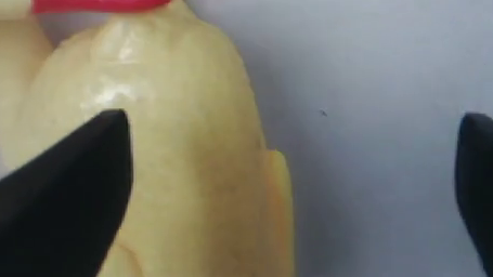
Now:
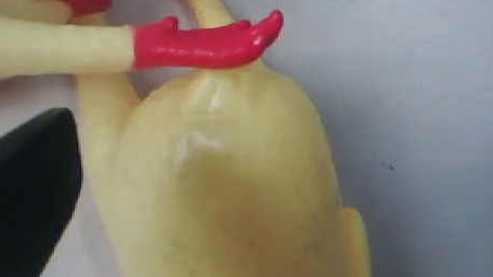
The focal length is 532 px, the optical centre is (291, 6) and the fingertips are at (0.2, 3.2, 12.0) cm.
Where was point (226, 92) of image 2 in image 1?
[140, 37]
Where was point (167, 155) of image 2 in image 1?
[73, 102]
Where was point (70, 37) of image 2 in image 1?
out of view
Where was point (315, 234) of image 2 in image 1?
[233, 175]
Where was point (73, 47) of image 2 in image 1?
out of view
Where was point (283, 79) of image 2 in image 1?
[205, 26]
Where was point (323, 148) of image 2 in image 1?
[244, 91]
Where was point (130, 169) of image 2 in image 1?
[36, 120]
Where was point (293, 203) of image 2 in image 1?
[209, 146]
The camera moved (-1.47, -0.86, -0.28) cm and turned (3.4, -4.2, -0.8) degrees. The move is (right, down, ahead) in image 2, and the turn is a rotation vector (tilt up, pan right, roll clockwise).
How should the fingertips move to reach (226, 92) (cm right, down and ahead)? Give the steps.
Same point in image 1: (140, 37)
Lens distortion: small
Corrected for the turn = (140, 37) rotated by (-3.4, 4.2, 0.8) degrees = (180, 66)
Shift in x = 180 - 226 = -46 px
Pixels from centre = 180 - 291 = -111 px
Depth = (focal length * move right - pixels from centre * move ahead) / shift = (532 * (-1.47) - (-111) * (-0.28)) / (-46) = (-782.04 - 31.08) / (-46) = -813.12 / (-46) = 17.7 cm
Right of the camera = (x - centre x) * depth / focal length = (226 - 291) * 17.7 / 532 = -2.2 cm
Down from the camera = (y - centre y) * depth / focal length = (92 - 6) * 17.7 / 532 = 2.9 cm
Offset = (right, down, depth) - fingertips = (-2.2, 2.9, 17.7) - (0.2, 3.2, 12.0) = (-2.4, -0.3, 5.7) cm
Would the fingertips close on that exact spot? no
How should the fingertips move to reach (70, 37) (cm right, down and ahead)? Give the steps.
Same point in image 1: out of view, so can't triangulate
Estimated depth ≈ 15.5 cm
Right of the camera = (x - centre x) * depth / focal length = (70 - 291) * 15.5 / 532 = -6.4 cm
Down from the camera = (y - centre y) * depth / focal length = (37 - 6) * 15.5 / 532 = 0.9 cm
Offset = (right, down, depth) - fingertips = (-6.4, 0.9, 15.5) - (0.2, 3.2, 12.0) = (-6.6, -2.3, 3.5) cm
Would the fingertips close on that exact spot? no
